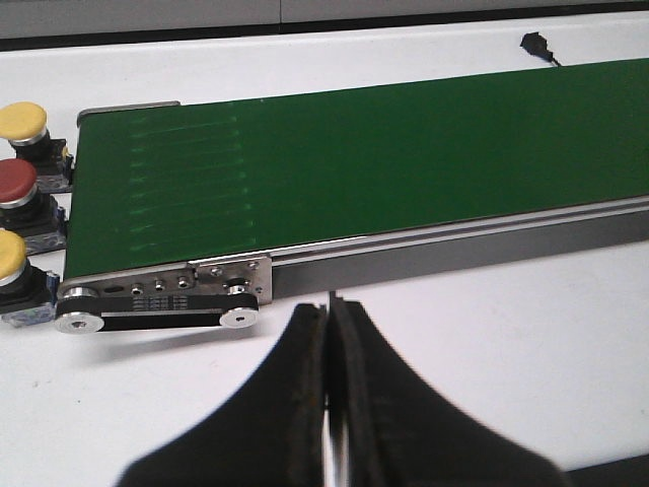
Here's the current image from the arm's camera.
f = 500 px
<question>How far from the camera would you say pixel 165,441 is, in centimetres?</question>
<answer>It's roughly 31.7 cm from the lens.</answer>
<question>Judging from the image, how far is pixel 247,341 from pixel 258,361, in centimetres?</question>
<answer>That's roughly 1.7 cm.</answer>
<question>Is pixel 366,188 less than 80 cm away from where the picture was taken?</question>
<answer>Yes</answer>
